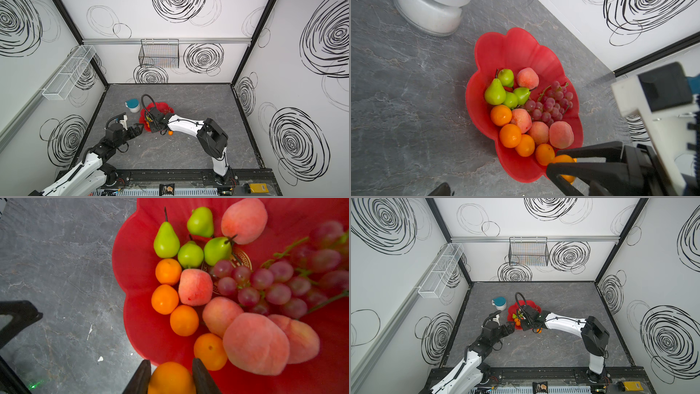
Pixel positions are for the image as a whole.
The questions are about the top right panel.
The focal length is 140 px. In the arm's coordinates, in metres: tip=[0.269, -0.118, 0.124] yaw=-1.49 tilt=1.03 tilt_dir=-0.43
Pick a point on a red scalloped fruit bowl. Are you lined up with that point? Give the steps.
Red scalloped fruit bowl: pixel (511, 44)
Where the gripper would land if lowered vertically: (459, 180)
Offset right in the picture ≈ 0.050 m
Offset up in the picture ≈ 0.209 m
Picture right, in the arm's axes = (cos(yaw), sin(yaw)) = (cos(-1.49), sin(-1.49)) = (0.081, -0.997)
Picture up, in the arm's axes = (-sin(yaw), cos(yaw)) = (0.997, 0.081)
Move = offset right × picture right + offset up × picture up = 0.050 × (0.081, -0.997) + 0.209 × (0.997, 0.081) = (0.212, -0.033) m
Goal = tip + move = (0.269, -0.118) + (0.212, -0.033) = (0.481, -0.151) m
Distance to move = √(0.212² + (-0.033)²) = 0.215 m
Lined up (within 0.02 m)? 0.215 ≥ 0.02, so no
